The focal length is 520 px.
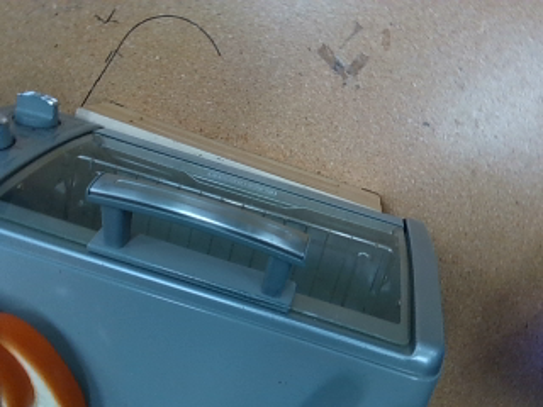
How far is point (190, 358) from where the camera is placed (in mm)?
324

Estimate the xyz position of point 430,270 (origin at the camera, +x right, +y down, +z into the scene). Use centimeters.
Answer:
(10.8, 4.9, 37.5)

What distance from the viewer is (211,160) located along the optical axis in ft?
1.61

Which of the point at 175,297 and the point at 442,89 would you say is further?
the point at 442,89

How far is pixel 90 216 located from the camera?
427 millimetres

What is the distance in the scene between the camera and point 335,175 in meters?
0.53

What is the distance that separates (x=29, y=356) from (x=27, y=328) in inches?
0.82

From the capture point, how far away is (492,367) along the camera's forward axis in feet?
1.84

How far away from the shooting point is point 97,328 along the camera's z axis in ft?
1.07

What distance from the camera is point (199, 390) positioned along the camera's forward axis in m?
0.33

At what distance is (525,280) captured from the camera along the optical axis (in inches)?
20.97

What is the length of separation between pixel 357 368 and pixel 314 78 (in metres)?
0.30

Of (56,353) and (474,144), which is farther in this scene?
(474,144)

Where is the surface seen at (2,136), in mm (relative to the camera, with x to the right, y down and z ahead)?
(-204, -48, 383)

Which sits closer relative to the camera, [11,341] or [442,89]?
[11,341]

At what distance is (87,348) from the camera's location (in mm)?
331

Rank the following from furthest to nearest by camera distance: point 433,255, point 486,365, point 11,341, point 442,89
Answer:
point 486,365 → point 442,89 → point 433,255 → point 11,341

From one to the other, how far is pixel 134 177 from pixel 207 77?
0.15 metres

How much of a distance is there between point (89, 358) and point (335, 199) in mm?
241

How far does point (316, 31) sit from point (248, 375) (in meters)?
0.33

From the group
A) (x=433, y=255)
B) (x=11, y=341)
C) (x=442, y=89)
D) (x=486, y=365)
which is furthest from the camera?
(x=486, y=365)

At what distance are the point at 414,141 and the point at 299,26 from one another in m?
0.16

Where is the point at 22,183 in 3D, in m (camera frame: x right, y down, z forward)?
(-0.181, -0.013, 0.368)
